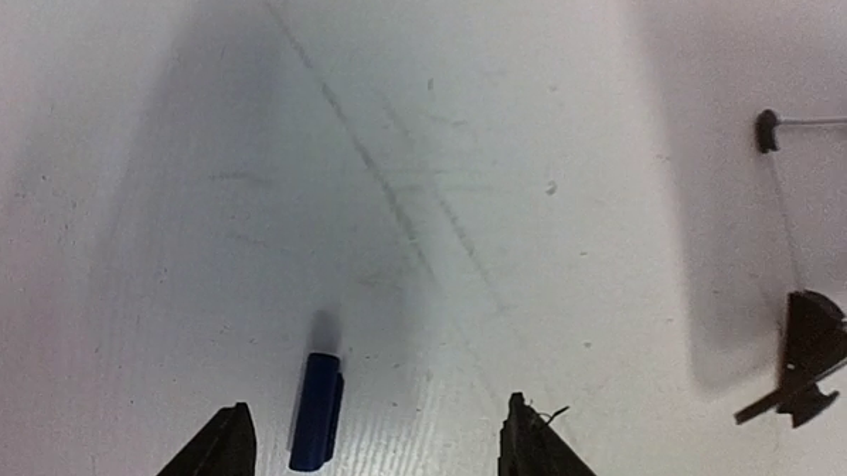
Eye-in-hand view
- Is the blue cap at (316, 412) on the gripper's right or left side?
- left
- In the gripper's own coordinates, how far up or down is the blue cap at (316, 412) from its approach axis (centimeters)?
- 4.7 cm down
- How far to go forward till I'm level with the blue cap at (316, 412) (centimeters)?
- about 3.9 cm
